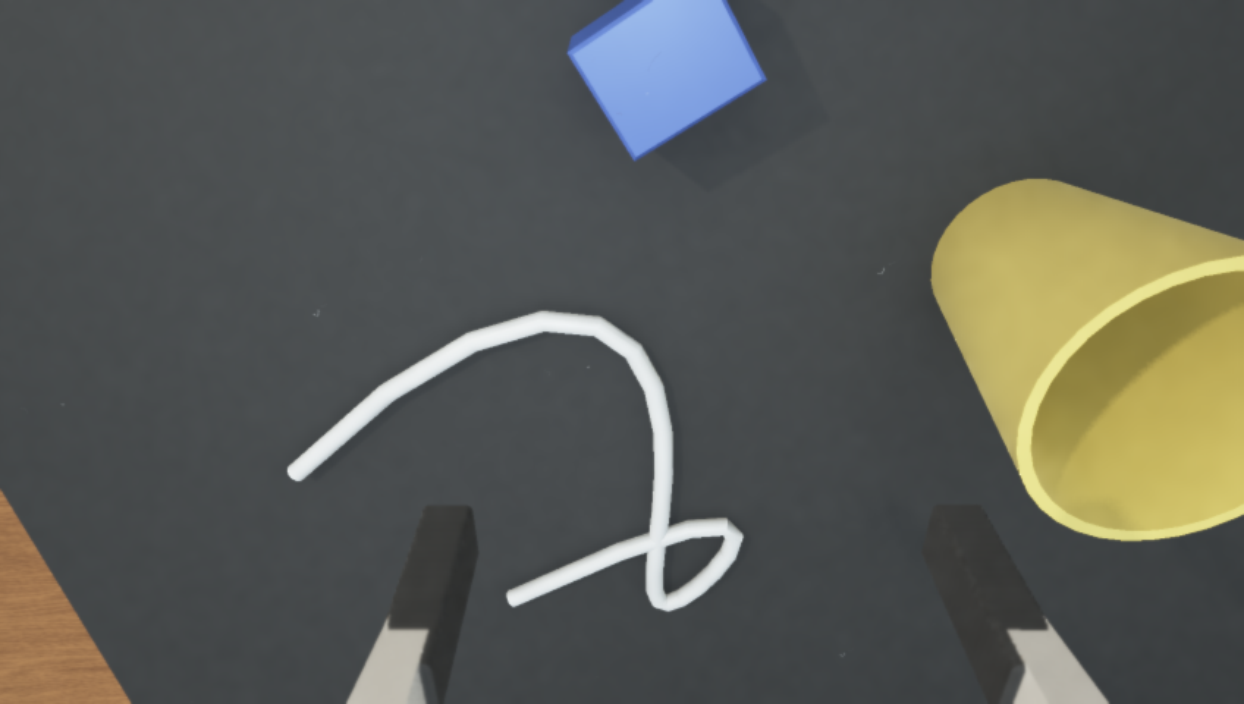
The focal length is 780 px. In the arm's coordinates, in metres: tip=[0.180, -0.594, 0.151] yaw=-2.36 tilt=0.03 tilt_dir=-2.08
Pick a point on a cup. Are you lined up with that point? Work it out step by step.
Cup: pixel (1133, 383)
Spot straight below the gripper: (655, 224)
Gap right in the picture ≈ 0.130 m
Gap up in the picture ≈ -0.033 m
Picture right, in the arm's axes = (cos(yaw), sin(yaw)) = (cos(-2.36), sin(-2.36)) = (-0.710, -0.704)
Picture up, in the arm's axes = (-sin(yaw), cos(yaw)) = (0.704, -0.710)
Move = gap right × picture right + gap up × picture up = 0.130 × (-0.710, -0.704) + (-0.033) × (0.704, -0.710) = (-0.116, -0.068) m
Goal = tip + move = (0.180, -0.594) + (-0.116, -0.068) = (0.064, -0.662) m
Length of the move = √((-0.116)² + (-0.068)²) = 0.134 m
Lined up (within 0.02 m)? 0.134 ≥ 0.02, so no
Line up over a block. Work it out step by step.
Block: pixel (663, 66)
Spot straight below the gripper: (655, 224)
Gap right in the picture ≈ 0.000 m
Gap up in the picture ≈ 0.049 m
Picture right, in the arm's axes = (cos(yaw), sin(yaw)) = (cos(-2.36), sin(-2.36)) = (-0.710, -0.704)
Picture up, in the arm's axes = (-sin(yaw), cos(yaw)) = (0.704, -0.710)
Move = gap right × picture right + gap up × picture up = 0.000 × (-0.710, -0.704) + 0.049 × (0.704, -0.710) = (0.034, -0.035) m
Goal = tip + move = (0.180, -0.594) + (0.034, -0.035) = (0.214, -0.629) m
Length of the move = √(0.034² + (-0.035)²) = 0.049 m
Lined up before the move (within 0.02 m)? 0.049 ≥ 0.02, so no
